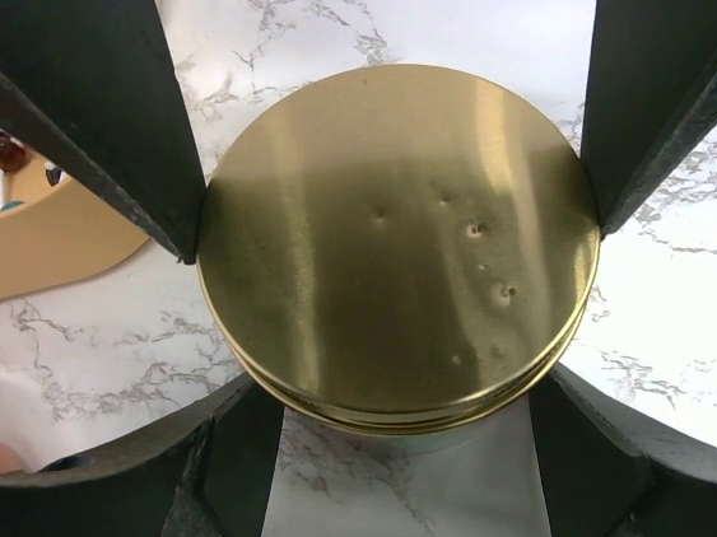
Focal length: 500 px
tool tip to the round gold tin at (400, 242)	2.4in
